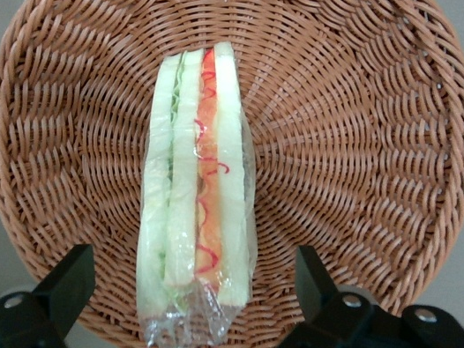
How far must I translate sideways so my jaws align with the sandwich at (x=198, y=189)?
right 1 mm
